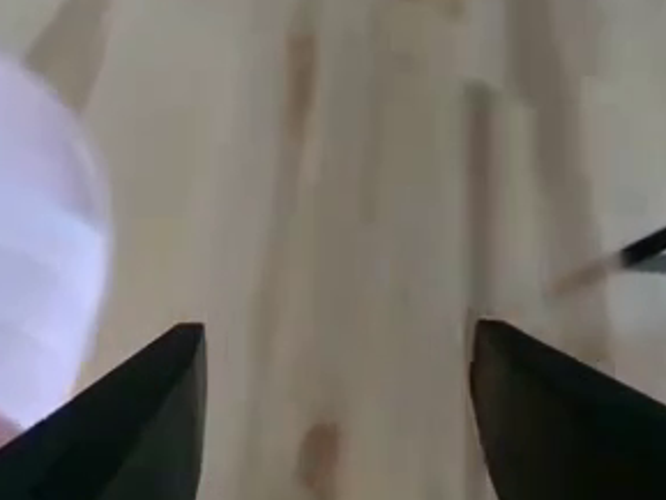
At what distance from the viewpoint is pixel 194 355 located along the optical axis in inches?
3.69

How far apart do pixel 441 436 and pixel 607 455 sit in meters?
0.241

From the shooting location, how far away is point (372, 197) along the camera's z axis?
0.342m

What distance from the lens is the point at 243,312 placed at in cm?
28.6

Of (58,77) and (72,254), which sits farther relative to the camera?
(58,77)

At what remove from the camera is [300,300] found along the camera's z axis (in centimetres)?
30.1

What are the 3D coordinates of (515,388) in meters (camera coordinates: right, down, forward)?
(0.022, 0.017, 0.093)

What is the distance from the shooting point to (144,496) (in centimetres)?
7.3

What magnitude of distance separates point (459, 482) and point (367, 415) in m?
0.046

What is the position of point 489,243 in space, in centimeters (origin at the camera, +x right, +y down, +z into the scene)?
(7.4, -0.4, 36.7)

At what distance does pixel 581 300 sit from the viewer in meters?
0.381

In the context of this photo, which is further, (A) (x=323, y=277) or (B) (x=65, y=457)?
(A) (x=323, y=277)

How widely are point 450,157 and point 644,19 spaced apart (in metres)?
0.248

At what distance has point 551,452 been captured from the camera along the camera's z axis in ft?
0.277

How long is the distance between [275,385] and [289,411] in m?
0.011

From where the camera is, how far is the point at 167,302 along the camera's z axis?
27.2 centimetres

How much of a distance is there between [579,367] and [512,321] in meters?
0.265

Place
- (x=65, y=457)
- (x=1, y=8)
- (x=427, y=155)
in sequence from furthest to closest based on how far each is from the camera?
(x=427, y=155) > (x=1, y=8) > (x=65, y=457)

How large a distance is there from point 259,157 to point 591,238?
190 mm

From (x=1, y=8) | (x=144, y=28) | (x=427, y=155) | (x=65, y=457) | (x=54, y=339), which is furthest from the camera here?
(x=427, y=155)

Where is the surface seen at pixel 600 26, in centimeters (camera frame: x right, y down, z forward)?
(17.4, -14.7, 49.9)

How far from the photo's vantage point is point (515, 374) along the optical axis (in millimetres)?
92

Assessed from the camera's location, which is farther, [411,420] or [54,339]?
[411,420]
